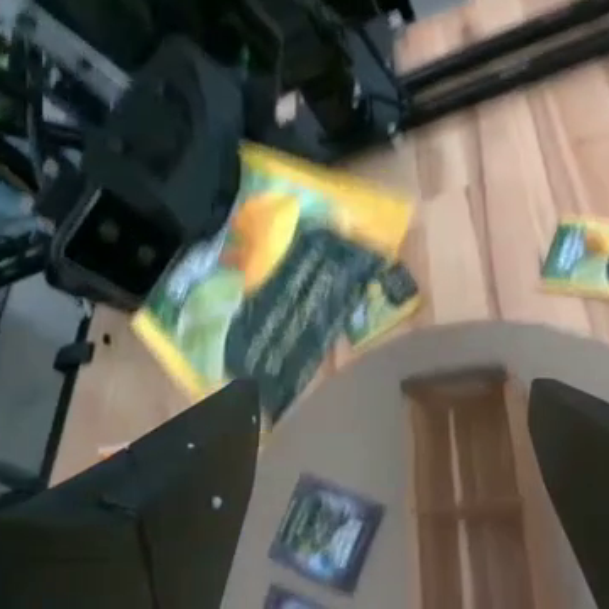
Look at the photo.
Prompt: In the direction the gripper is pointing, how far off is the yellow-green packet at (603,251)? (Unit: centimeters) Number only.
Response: 31

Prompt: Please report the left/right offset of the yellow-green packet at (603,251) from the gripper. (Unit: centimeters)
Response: 18 right

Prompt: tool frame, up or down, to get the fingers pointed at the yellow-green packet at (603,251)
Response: down

